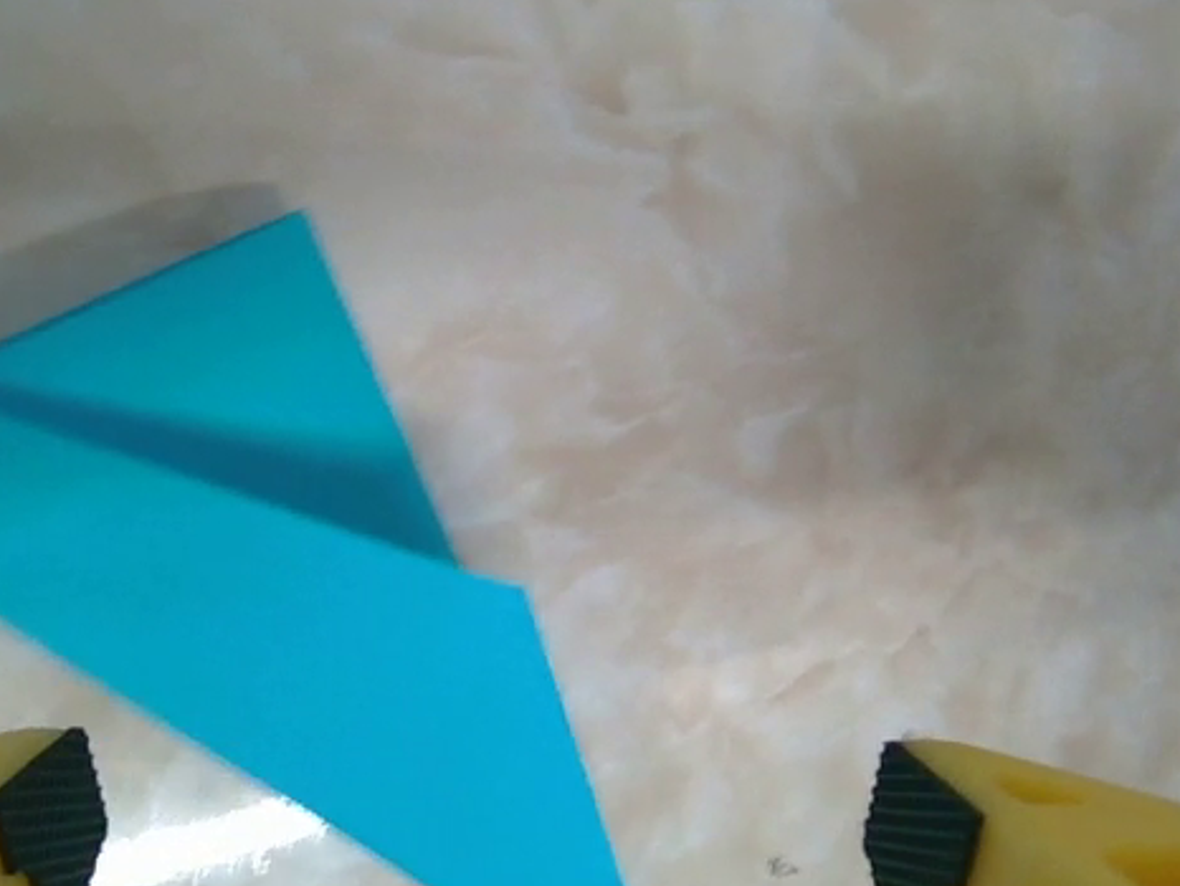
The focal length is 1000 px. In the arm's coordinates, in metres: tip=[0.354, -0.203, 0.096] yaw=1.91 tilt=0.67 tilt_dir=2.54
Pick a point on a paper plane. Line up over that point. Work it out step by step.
Paper plane: pixel (254, 565)
Where the gripper would land: (244, 617)
Offset right in the image ~ 0.001 m
Offset up in the image ~ 0.008 m
Image right, in the arm's axes = (cos(yaw), sin(yaw)) = (cos(1.91), sin(1.91)) = (-0.333, 0.943)
Image up, in the arm's axes = (-sin(yaw), cos(yaw)) = (-0.943, -0.333)
Move = offset right * image right + offset up * image up = 0.001 * (-0.333, 0.943) + 0.008 * (-0.943, -0.333) = (-0.008, -0.002) m
Goal = tip + move = (0.354, -0.203) + (-0.008, -0.002) = (0.346, -0.205) m
Distance to move = sqrt((-0.008)**2 + (-0.002)**2) = 0.008 m
Lined up already (within 0.02 m)? 0.008 < 0.02, so yes
